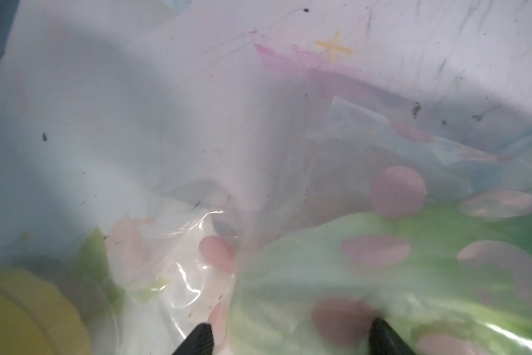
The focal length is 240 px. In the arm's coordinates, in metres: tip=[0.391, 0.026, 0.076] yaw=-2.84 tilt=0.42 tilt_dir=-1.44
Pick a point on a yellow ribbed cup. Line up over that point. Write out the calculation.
Yellow ribbed cup: at (11, 329)
Spot straight below the gripper: (284, 264)
Error right in the picture ≈ -0.121 m
Error up in the picture ≈ -0.005 m
Picture right, in the arm's axes = (cos(yaw), sin(yaw)) = (cos(-2.84), sin(-2.84)) = (-0.955, -0.297)
Picture up, in the arm's axes = (-sin(yaw), cos(yaw)) = (0.297, -0.955)
Move = error right × picture right + error up × picture up = -0.121 × (-0.955, -0.297) + (-0.005) × (0.297, -0.955) = (0.114, 0.041) m
New position = tip + move = (0.391, 0.026) + (0.114, 0.041) = (0.505, 0.067) m
Distance to move = √(0.114² + 0.041²) = 0.121 m
Lined up already (within 0.02 m)? 0.121 ≥ 0.02, so no
